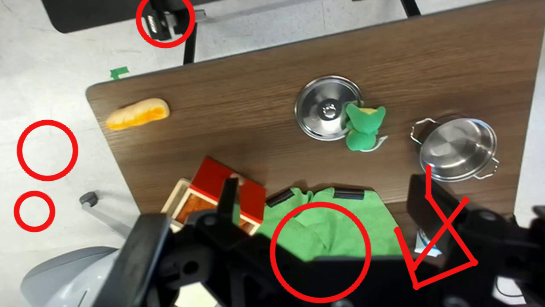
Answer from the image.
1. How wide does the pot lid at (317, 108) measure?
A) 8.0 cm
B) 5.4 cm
A)
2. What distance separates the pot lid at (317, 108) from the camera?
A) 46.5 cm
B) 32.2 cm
A)
